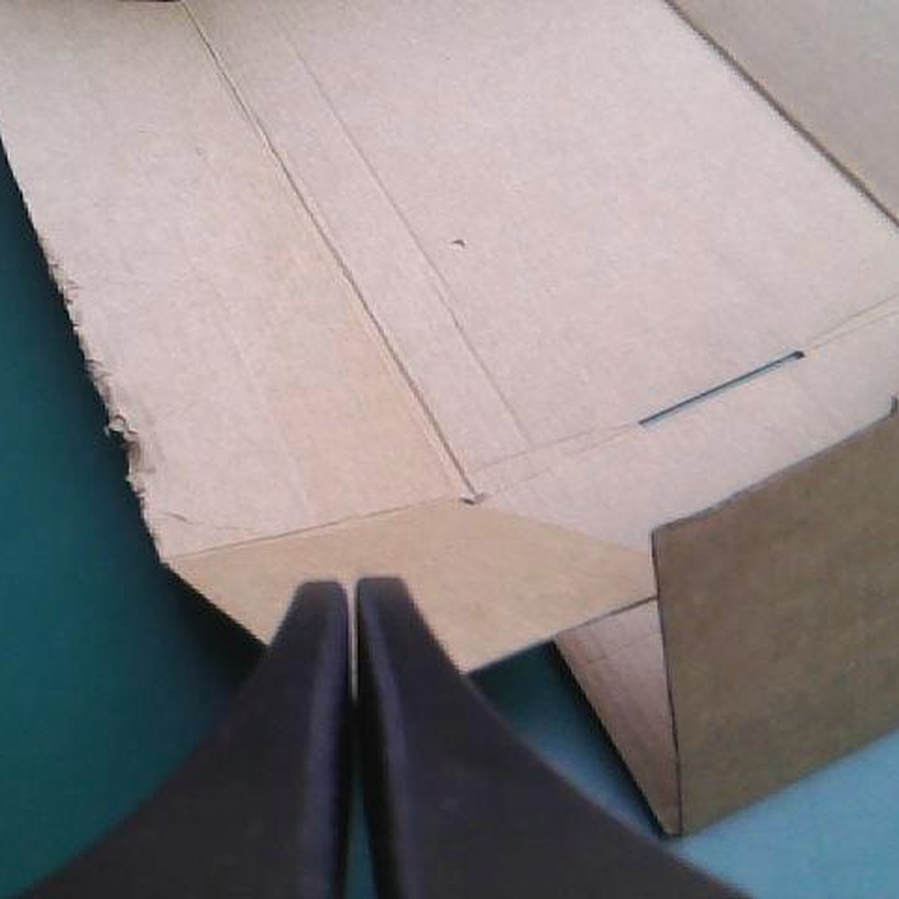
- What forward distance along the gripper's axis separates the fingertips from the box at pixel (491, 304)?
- Approximately 8.3 in.
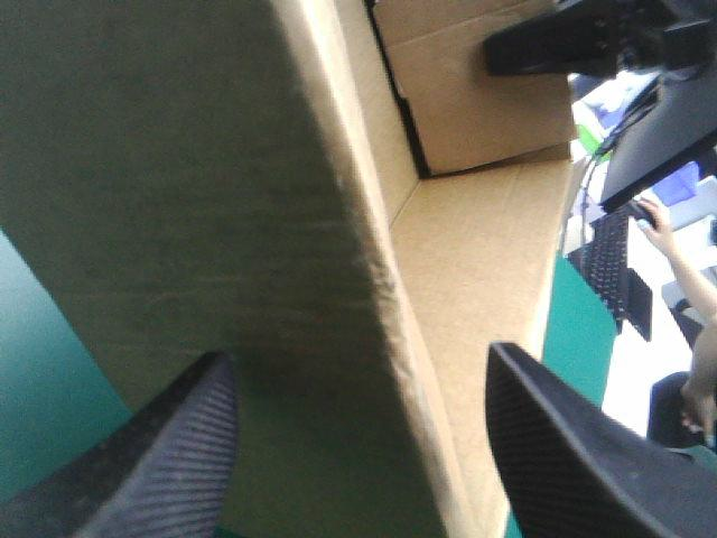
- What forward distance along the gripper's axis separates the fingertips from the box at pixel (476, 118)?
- Approximately 9.1 in.
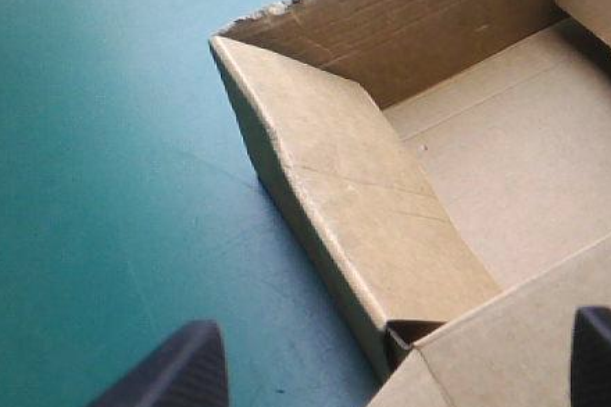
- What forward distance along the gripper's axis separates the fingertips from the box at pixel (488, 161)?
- Approximately 11.2 in.
